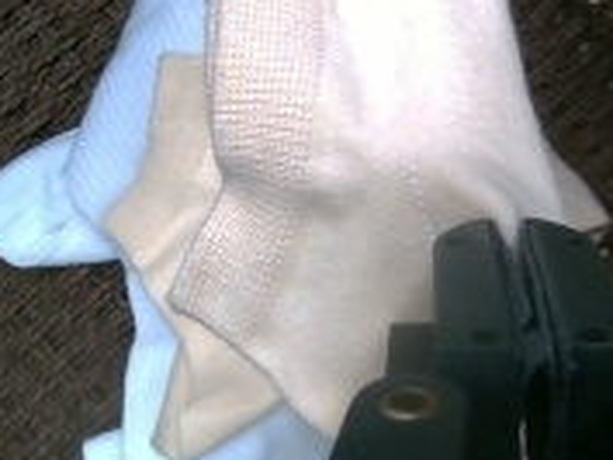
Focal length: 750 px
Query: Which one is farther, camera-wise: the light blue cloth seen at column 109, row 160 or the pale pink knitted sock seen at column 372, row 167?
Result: The light blue cloth.
